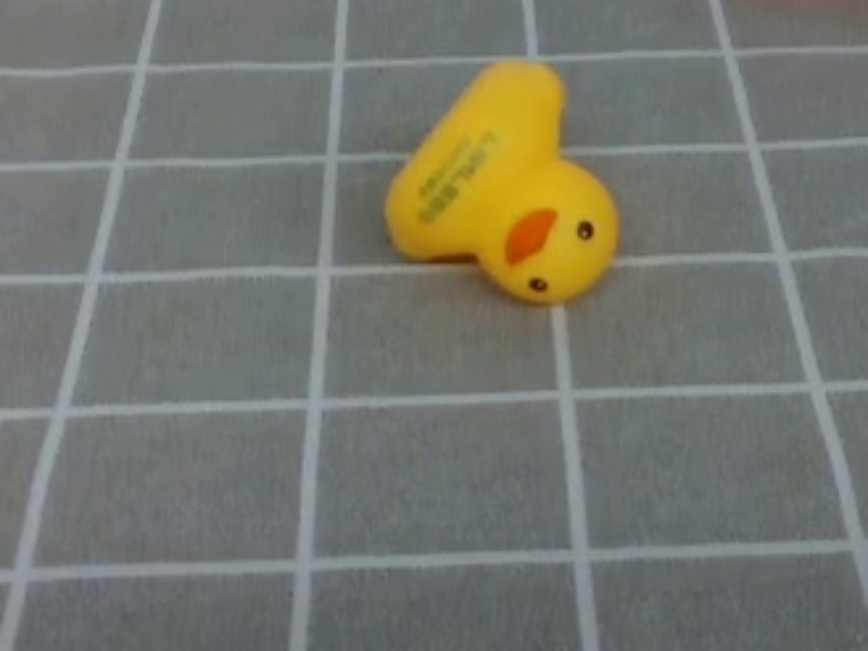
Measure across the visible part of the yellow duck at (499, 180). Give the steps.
True span ≈ 4.6 cm
Edges: (436, 128), (609, 271)
Span in pixels = √((609 - 436)² + (271 - 128)²) = 224 px
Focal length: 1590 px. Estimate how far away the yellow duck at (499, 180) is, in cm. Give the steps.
Distance from the camera = focal length × true span / span in pixels = 1590 × 4.6 / 224 = 32.7 cm
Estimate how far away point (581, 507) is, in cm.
29.2
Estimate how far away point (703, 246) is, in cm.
34.7
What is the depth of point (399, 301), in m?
0.34
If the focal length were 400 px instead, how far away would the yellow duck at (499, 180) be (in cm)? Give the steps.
Distance from the camera = focal length × true span / span in pixels = 400 × 4.6 / 224 = 8.2 cm
